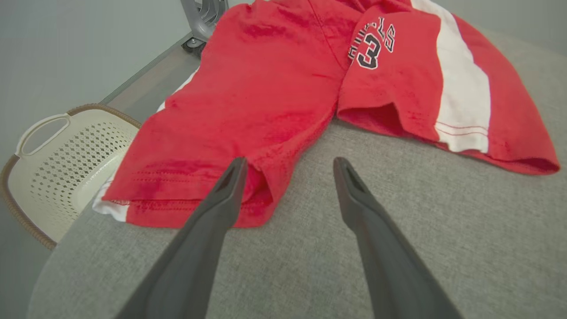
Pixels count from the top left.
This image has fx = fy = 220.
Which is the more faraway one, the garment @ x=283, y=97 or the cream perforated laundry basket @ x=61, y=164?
The cream perforated laundry basket
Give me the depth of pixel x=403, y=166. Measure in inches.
~5.6 in
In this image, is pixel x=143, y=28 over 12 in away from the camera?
Yes
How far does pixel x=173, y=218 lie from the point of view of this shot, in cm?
~13.4 cm
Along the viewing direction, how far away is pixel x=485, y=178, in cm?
~13.5 cm
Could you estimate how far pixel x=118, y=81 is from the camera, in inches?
~21.9 in
